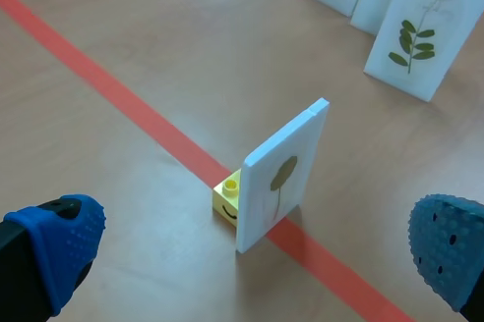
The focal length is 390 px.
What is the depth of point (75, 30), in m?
0.344
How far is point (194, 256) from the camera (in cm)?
23.0
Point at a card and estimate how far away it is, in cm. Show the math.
Position in the image: (441, 0)
Edge pixels: (389, 9), (463, 44)
Span in the image = sqrt((463 - 389)^2 + (44 - 9)^2) = 82 px
Physical span ≈ 6.1 cm
Distance from the camera = focal length * physical span / span in the image = 390 * 6.1 / 82 = 29.0 cm
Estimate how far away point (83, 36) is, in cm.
33.9
